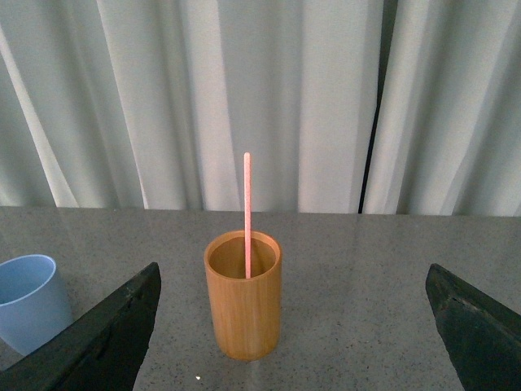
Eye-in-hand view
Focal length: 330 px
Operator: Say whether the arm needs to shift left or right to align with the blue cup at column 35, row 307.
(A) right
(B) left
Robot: (B)
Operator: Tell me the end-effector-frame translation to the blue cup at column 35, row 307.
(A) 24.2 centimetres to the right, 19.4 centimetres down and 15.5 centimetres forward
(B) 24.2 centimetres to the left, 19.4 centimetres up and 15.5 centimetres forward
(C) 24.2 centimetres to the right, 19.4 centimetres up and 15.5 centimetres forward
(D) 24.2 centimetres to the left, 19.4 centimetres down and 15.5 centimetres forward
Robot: (D)
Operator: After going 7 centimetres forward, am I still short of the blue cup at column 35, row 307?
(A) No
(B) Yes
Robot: (B)
